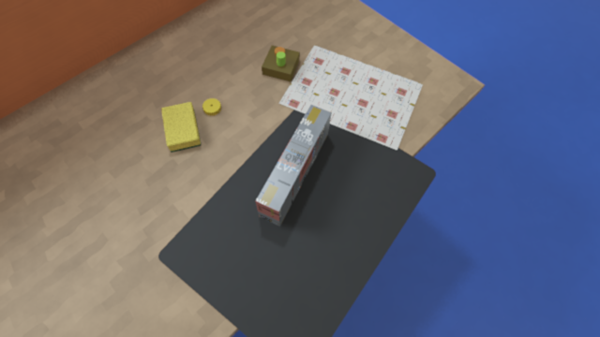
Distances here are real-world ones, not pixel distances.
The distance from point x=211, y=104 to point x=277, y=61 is 19 centimetres.
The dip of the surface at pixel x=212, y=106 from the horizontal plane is 1°.
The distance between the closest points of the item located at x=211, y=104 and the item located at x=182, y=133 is 2 centimetres.
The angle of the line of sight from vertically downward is 27°.
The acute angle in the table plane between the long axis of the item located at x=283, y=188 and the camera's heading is 22°.
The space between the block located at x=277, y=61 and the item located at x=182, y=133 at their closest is 19 centimetres.
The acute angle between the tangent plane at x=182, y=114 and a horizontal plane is 0°.
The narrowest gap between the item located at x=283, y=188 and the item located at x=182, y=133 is 20 centimetres.
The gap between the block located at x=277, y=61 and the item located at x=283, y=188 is 14 centimetres.
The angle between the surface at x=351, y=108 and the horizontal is 0°.
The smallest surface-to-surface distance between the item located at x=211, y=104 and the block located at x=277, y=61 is 13 centimetres.
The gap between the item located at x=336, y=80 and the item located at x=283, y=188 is 3 centimetres.
